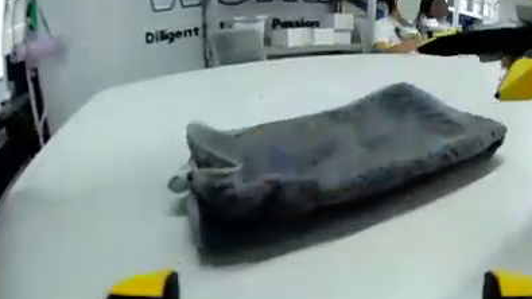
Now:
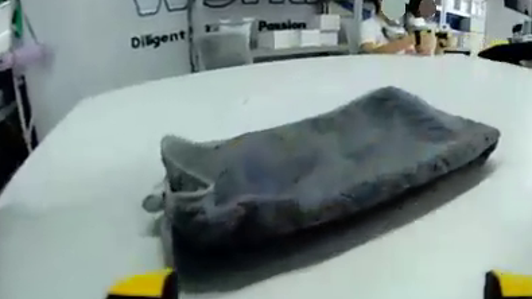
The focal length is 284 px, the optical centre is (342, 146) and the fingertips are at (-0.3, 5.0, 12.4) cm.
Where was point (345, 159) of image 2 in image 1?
[361, 147]
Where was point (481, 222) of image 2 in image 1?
[487, 212]
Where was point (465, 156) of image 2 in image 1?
[473, 148]
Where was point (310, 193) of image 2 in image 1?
[329, 175]
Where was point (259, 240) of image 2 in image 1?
[282, 215]
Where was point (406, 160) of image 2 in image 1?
[417, 150]
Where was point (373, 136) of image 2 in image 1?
[387, 127]
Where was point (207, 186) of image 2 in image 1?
[234, 165]
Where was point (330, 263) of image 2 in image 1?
[345, 242]
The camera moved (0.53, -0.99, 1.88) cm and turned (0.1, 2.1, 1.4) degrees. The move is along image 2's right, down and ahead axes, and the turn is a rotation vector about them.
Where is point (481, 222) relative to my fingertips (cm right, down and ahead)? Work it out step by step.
Same point in image 1: (487, 212)
Lens distortion: too large to triangulate
Estimated depth ≈ 22.0 cm
Right of the camera ≈ 12.1 cm
Down from the camera ≈ 6.7 cm
Offset = (right, down, depth) − fingertips = (12.1, 6.7, 22.0) − (-0.3, 5.0, 12.4) = (12.4, 1.7, 9.6) cm
Between the fingers? no
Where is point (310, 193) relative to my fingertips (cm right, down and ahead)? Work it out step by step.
Same point in image 1: (329, 175)
Lens distortion: small
Without the rotation = (329, 175) rotated by (-0.1, -2.1, -1.4) degrees = (319, 176)
Shift in y = 176 − 193 = -17 px
Pixels from centre = 176 − 146 = 30 px
Depth = (focal length × move down − pixels from centre × move ahead) ÷ shift = (284 × (-0.99) − 30 × 1.88) ÷ (-17) = (-281.16 − 56.4) ÷ (-17) = -337.56 ÷ (-17) = 19.9 cm
Right of the camera = (x − centre x) × depth ÷ focal length = (310 − 342) × 19.9 ÷ 284 = -2.2 cm
Down from the camera = (y − centre y) × depth ÷ focal length = (193 − 146) × 19.9 ÷ 284 = 3.3 cm
Offset = (right, down, depth) − fingertips = (-2.2, 3.3, 19.9) − (-0.3, 5.0, 12.4) = (-1.9, -1.7, 7.5) cm
Between the fingers? no
